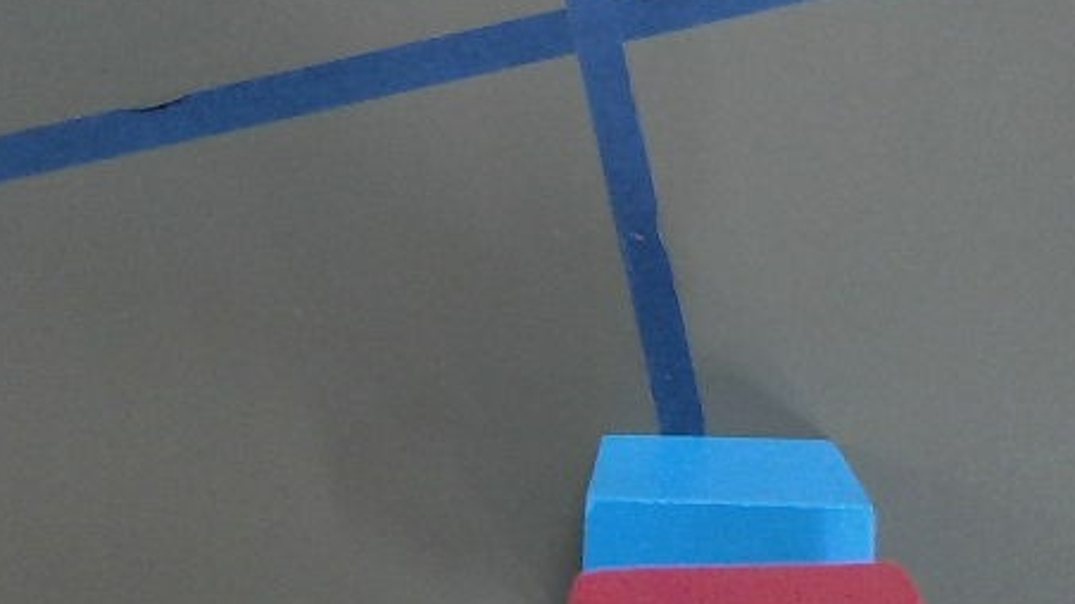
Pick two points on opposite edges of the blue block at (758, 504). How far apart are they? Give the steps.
Physical size ≈ 5.0 cm
Opposite edges: (586, 504), (871, 504)
Apparent size = 871 - 586 = 285 px
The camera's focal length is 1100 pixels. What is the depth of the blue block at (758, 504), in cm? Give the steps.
Distance from the camera = focal length * physical size / apparent size = 1100 * 5.0 / 285 = 19.3 cm
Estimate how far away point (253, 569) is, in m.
0.241
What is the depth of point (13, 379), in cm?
24.1
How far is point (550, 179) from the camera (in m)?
0.240
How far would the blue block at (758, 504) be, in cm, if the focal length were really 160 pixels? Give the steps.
Distance from the camera = focal length * physical size / apparent size = 160 * 5.0 / 285 = 2.8 cm
